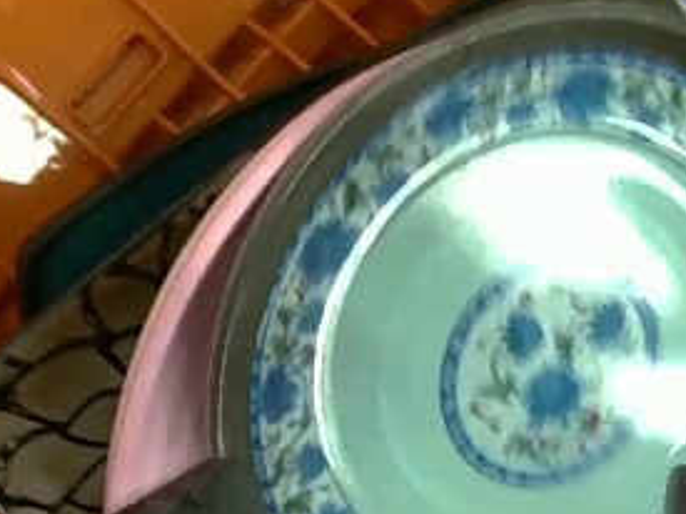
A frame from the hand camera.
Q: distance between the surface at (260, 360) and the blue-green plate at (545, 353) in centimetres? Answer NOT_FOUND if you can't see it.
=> It comes to 6.2 cm.
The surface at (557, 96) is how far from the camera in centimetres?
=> About 18.5 cm.
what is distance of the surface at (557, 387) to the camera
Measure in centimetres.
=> 20.2 cm or so.
